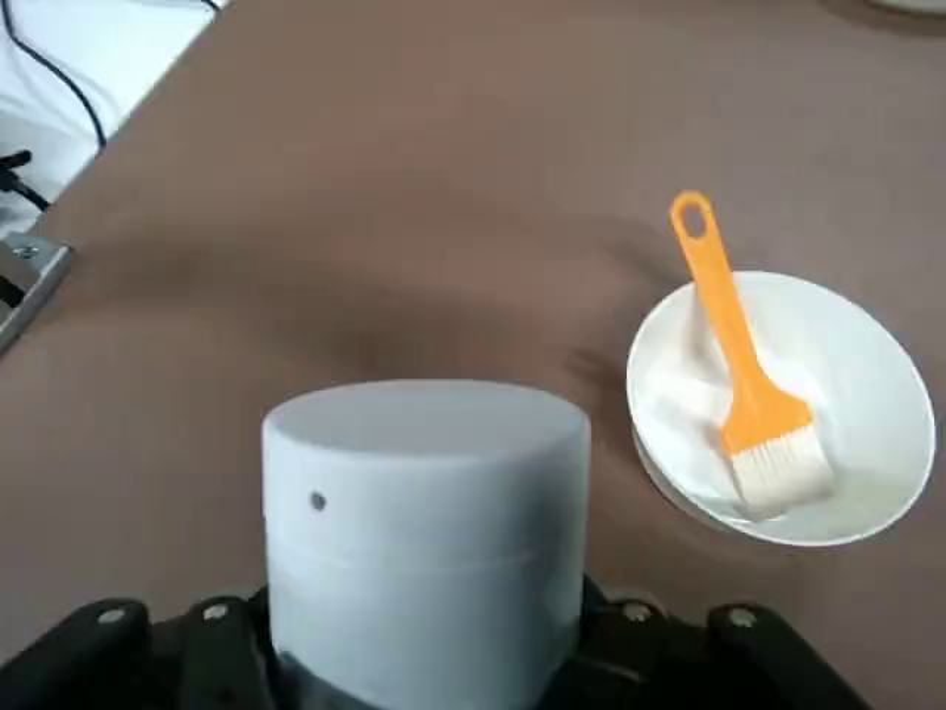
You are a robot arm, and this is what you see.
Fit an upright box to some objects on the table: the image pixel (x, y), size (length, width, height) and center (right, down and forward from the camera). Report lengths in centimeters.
- white bowl: [874, 416], [11.4, 11.3, 4.7], [12.4, 2.6, 24.9] cm

